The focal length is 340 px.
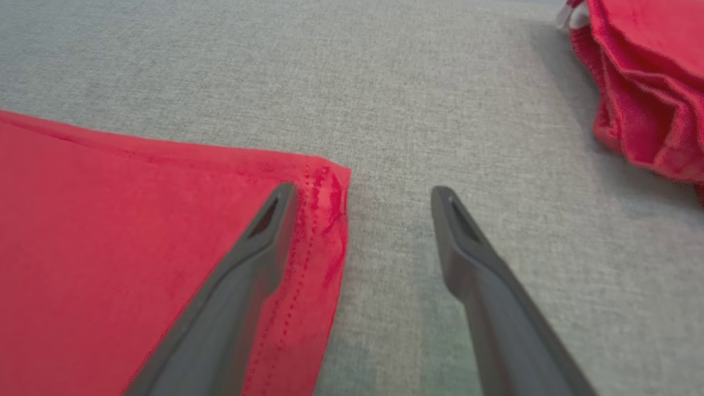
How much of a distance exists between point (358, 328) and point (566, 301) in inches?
2.68

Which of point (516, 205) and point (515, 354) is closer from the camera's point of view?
point (515, 354)

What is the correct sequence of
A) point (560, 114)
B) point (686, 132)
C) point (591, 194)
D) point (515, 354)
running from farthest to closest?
point (560, 114) → point (591, 194) → point (686, 132) → point (515, 354)

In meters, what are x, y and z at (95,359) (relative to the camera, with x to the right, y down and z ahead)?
(-0.074, 0.047, 0.102)

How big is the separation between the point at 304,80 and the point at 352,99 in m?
0.028

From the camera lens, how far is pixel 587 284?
0.367ft

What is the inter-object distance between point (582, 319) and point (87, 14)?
30.4 centimetres

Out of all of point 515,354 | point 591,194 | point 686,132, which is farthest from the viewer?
point 591,194

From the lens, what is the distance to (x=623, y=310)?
0.108 metres

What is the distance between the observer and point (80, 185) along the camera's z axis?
5.14 inches

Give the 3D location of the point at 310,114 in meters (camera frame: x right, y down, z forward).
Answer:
(-0.019, -0.038, 0.153)

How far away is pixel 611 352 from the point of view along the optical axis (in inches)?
4.01

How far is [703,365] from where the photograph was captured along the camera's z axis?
0.325ft

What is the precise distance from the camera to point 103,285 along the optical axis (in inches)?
4.44

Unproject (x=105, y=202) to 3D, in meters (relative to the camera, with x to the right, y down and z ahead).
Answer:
(-0.090, 0.001, 0.127)

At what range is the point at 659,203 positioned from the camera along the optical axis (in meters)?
0.126

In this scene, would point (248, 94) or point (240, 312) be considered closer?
point (240, 312)

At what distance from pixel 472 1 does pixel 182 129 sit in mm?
206

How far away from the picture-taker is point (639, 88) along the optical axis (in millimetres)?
120

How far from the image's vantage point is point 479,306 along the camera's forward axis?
0.238ft

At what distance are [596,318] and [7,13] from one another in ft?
1.182

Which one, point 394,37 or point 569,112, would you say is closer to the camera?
point 569,112

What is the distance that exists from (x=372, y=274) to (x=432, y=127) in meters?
0.072
